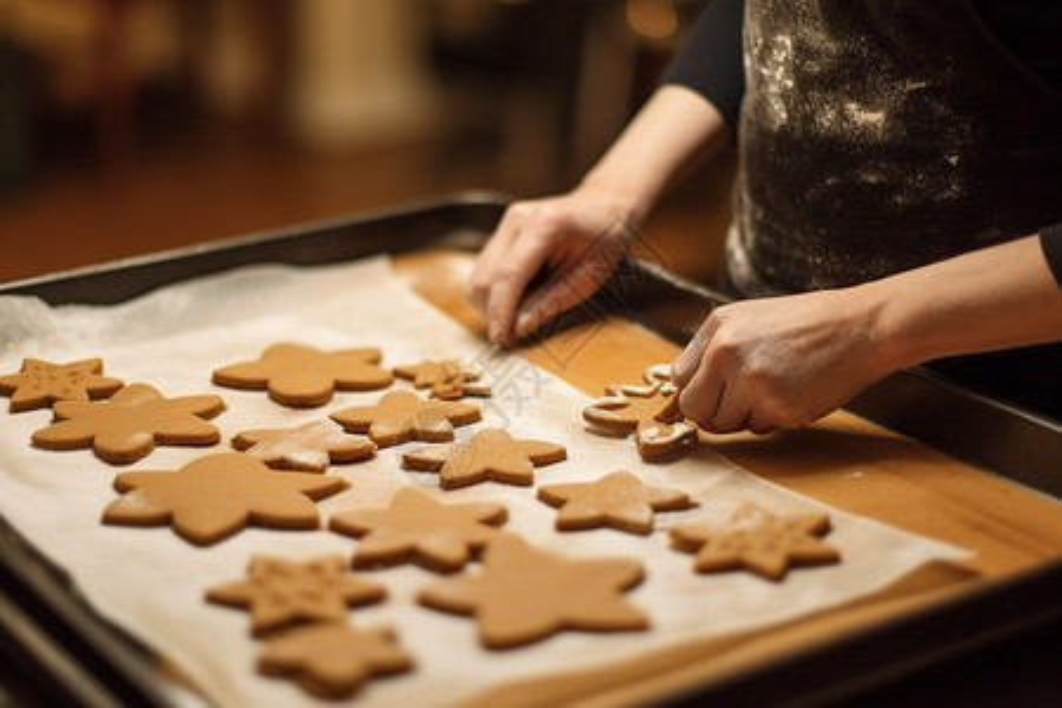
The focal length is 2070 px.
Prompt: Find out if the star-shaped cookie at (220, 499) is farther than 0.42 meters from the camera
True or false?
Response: true

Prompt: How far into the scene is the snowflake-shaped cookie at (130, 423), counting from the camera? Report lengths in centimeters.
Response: around 96.7 centimeters

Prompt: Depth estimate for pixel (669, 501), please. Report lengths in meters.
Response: around 0.903 meters

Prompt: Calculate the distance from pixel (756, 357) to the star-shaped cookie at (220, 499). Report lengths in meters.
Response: around 0.245 meters

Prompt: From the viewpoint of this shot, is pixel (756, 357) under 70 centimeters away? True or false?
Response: false

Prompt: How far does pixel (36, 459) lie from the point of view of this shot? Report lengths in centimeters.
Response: around 94.0 centimeters

